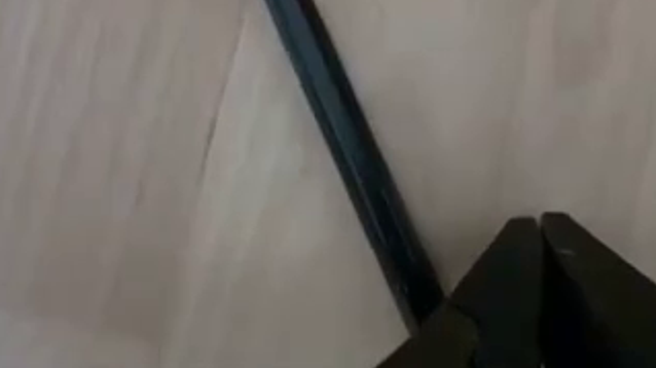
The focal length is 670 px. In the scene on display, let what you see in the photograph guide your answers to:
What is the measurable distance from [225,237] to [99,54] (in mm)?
31

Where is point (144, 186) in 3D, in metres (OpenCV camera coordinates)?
(-0.025, 0.000, 0.099)

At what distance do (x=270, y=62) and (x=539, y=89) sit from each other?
3.9 centimetres

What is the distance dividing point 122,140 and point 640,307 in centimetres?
7.2

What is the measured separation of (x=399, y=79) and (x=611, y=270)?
39mm

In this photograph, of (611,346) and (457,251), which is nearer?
(611,346)

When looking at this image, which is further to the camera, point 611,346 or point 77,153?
point 77,153

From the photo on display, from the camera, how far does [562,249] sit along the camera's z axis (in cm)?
8.5

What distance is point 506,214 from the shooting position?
9.3 centimetres

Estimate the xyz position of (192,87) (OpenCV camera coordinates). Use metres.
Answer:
(-0.019, -0.014, 0.098)

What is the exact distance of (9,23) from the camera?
0.104 meters

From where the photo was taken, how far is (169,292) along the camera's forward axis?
9.9cm

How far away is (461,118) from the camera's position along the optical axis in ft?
0.305

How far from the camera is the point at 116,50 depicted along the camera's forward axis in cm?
10.0

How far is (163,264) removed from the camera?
9.9 centimetres

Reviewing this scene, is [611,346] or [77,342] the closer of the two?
[611,346]

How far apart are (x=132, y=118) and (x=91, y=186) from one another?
1.1 cm

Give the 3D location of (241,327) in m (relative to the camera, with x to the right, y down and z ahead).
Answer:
(-0.011, 0.020, 0.098)

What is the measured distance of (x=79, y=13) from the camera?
0.333 ft

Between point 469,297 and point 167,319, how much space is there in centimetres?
4.5

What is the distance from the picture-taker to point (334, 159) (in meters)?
0.095
